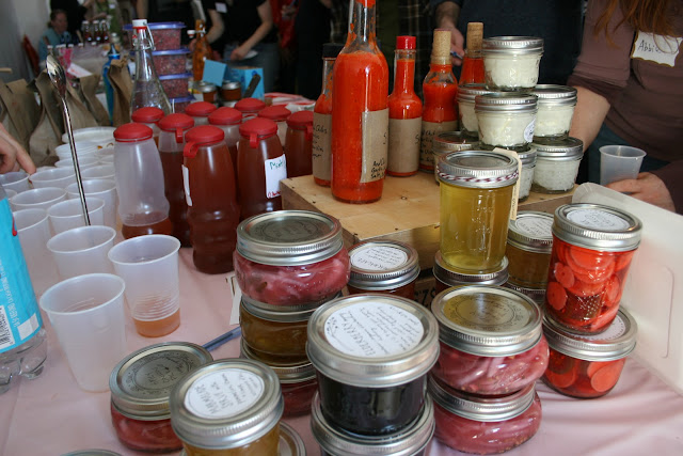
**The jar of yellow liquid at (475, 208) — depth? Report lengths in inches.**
22.7 in.

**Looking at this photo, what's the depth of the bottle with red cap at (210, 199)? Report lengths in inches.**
30.1 in.

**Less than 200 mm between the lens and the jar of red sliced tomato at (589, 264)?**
No.

